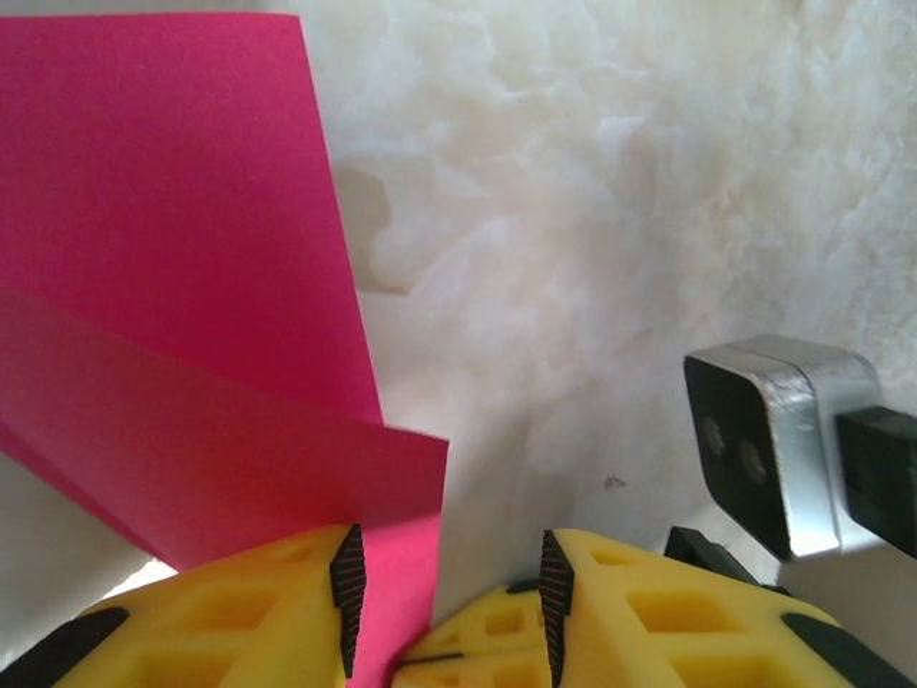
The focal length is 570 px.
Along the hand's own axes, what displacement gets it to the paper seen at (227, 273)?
left by 0.039m, up by 0.041m, forward by 0.022m
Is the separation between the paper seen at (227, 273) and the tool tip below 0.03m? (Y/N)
N
